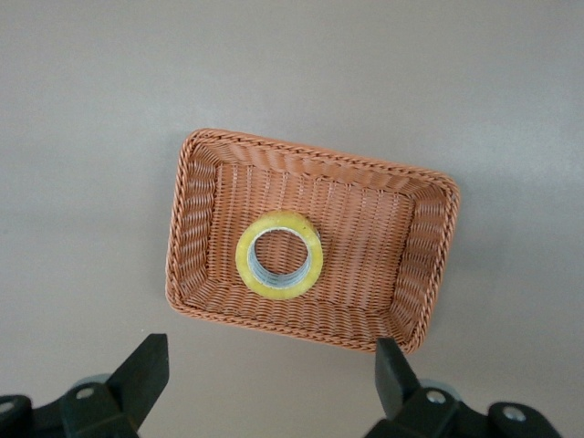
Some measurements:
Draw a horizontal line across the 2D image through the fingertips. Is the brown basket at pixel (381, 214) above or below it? above
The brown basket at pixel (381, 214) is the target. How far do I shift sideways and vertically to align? right: 12.9 centimetres, up: 4.5 centimetres
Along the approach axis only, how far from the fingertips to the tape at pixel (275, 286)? about 29.6 centimetres
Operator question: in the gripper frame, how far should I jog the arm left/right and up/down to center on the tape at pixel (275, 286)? left: 1.6 centimetres, down: 4.8 centimetres
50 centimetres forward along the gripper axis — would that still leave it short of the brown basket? no
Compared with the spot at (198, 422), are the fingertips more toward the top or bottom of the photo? top
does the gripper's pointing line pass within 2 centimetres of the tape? no
